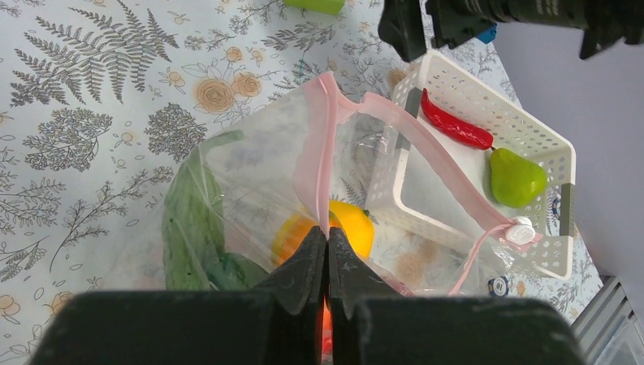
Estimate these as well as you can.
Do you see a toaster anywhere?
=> No
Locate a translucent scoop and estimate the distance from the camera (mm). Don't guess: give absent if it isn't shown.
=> absent
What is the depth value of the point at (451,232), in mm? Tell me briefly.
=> The point at (451,232) appears at a camera distance of 406 millimeters.
